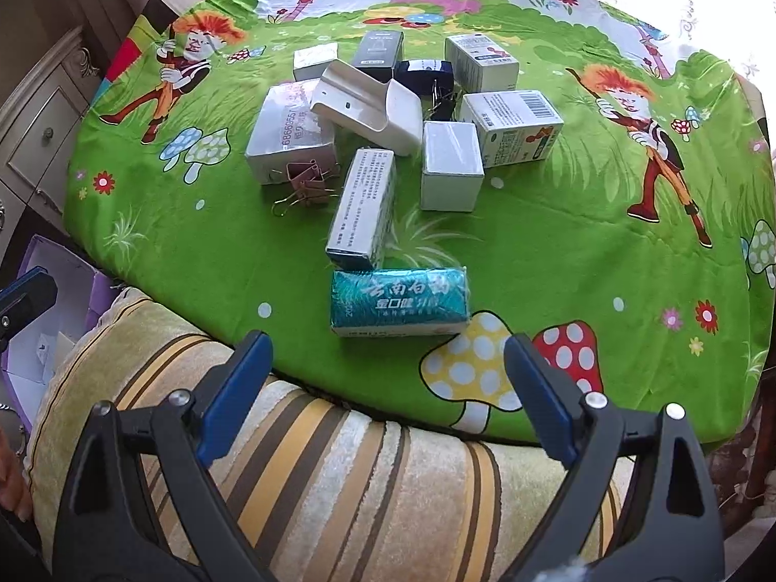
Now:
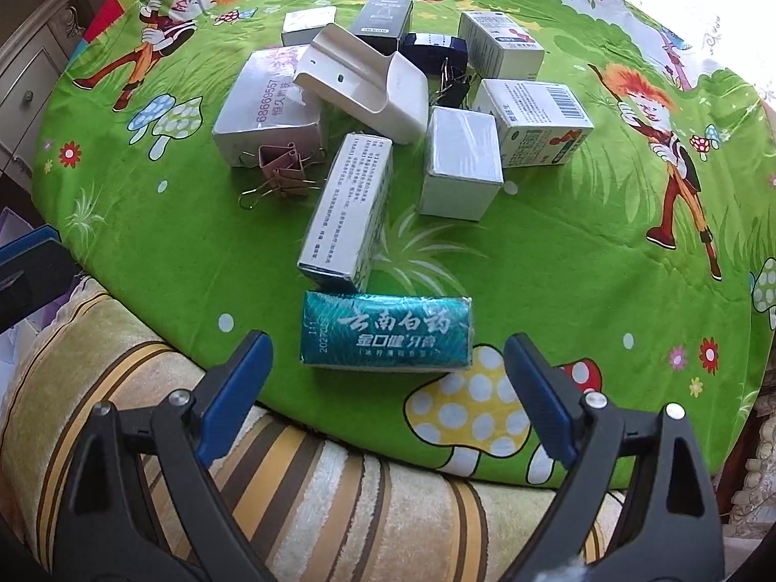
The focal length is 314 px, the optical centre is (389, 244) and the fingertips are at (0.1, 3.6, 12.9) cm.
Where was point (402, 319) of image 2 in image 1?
[410, 285]
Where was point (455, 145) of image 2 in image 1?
[444, 151]
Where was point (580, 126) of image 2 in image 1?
[551, 123]
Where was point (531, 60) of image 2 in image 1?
[508, 73]
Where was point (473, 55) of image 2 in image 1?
[459, 74]
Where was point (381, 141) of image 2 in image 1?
[385, 152]
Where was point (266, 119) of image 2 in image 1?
[290, 142]
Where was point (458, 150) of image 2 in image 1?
[447, 155]
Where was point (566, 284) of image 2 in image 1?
[553, 258]
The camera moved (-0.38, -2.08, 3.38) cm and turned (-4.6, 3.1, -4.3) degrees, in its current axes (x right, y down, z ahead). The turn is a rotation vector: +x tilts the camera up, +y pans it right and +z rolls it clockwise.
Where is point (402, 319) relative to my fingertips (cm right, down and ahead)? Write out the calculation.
Same point in image 1: (410, 285)
Lens distortion: small
Corrected for the turn = (410, 285) rotated by (4.6, -3.1, 4.3) degrees = (391, 260)
Parallax in y = 260 − 319 = -59 px
Pixels from centre = 260 − 244 = 16 px
Depth = (focal length × move down − pixels from centre × move ahead) ÷ parallax = (314 × (-2.08) − 16 × 3.38) ÷ (-59) = (-653.12 − 54.08) ÷ (-59) = -707.2 ÷ (-59) = 12.0 cm
Right of the camera = (x − centre x) × depth ÷ focal length = (402 − 389) × 12.0 ÷ 314 = 0.5 cm
Down from the camera = (y − centre y) × depth ÷ focal length = (319 − 244) × 12.0 ÷ 314 = 2.9 cm
From the fingertips = (right, down, depth) − fingertips = (0.5, 2.9, 12.0) − (0.1, 3.6, 12.9) = (0.4, -0.7, -0.9) cm
If I closed now, would that point be between the fingertips? yes
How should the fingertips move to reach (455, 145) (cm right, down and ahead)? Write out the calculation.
Same point in image 1: (444, 151)
Lens distortion: small
Corrected for the turn = (444, 151) rotated by (4.6, -3.1, 4.3) degrees = (436, 128)
Parallax in x = 436 − 455 = -19 px
Pixels from centre = 436 − 389 = 47 px
Depth = (focal length × move right − pixels from centre × move ahead) ÷ parallax = (314 × (-0.38) − 47 × 3.38) ÷ (-19) = (-119.32 − 158.86) ÷ (-19) = -278.18 ÷ (-19) = 14.6 cm
Right of the camera ≈ 3.2 cm
Down from the camera ≈ -4.8 cm
From the fingertips = (right, down, depth) − fingertips = (3.2, -4.8, 14.6) − (0.1, 3.6, 12.9) = (3.1, -8.4, 1.7) cm
If I closed now, would that point be between the fingertips? no
